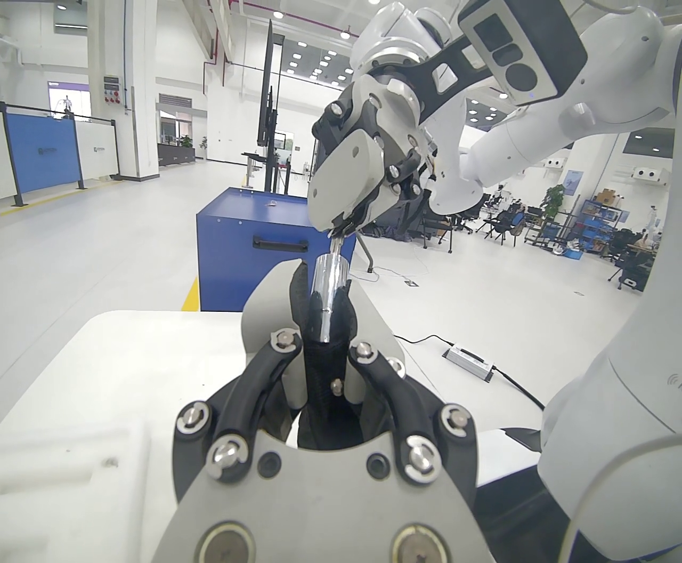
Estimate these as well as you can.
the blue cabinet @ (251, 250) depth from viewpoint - 0.65 m
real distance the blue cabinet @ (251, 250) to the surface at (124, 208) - 3.83 m
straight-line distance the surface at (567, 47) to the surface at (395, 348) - 0.18 m
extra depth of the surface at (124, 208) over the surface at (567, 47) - 3.23 m
